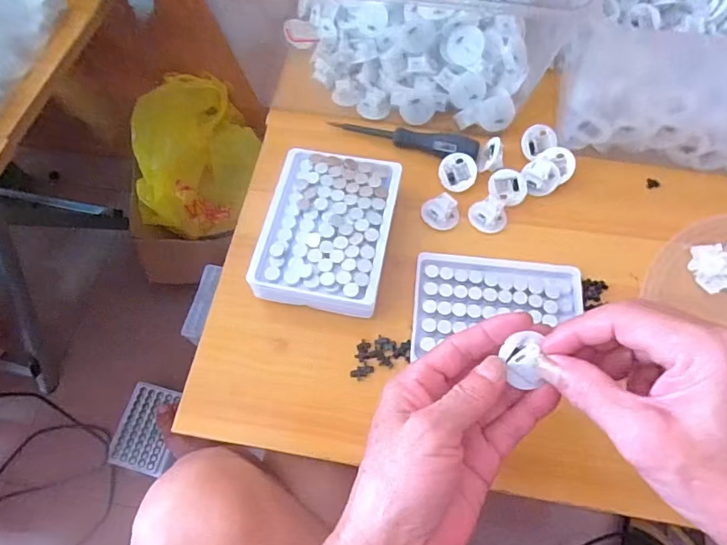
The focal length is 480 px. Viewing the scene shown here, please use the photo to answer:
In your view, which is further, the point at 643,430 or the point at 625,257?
the point at 625,257

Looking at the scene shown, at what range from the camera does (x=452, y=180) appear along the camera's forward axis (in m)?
0.424

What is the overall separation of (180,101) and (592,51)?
23.03 inches

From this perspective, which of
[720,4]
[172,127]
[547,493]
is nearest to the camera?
[547,493]

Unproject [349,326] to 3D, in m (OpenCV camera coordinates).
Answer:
(-0.012, 0.042, 0.378)

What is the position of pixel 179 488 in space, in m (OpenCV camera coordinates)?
(-0.109, 0.127, 0.281)

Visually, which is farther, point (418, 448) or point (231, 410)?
point (231, 410)

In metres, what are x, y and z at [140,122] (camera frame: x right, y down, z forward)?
(-0.342, -0.229, 0.726)

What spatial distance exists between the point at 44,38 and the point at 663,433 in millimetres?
618

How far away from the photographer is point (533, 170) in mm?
418

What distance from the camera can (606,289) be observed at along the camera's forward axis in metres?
0.391

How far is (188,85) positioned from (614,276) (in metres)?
0.657

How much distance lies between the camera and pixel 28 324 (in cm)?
74.3

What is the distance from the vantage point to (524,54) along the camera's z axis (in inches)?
16.54

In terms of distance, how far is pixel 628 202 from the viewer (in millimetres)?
418

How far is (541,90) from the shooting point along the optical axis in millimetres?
481

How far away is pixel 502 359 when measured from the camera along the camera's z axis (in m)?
0.280

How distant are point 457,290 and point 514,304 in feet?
0.146

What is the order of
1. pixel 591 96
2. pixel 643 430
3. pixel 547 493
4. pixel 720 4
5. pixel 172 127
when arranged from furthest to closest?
1. pixel 172 127
2. pixel 720 4
3. pixel 591 96
4. pixel 547 493
5. pixel 643 430

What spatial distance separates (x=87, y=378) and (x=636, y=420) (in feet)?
3.070

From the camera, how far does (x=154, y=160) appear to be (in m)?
0.757

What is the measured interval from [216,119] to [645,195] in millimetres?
634
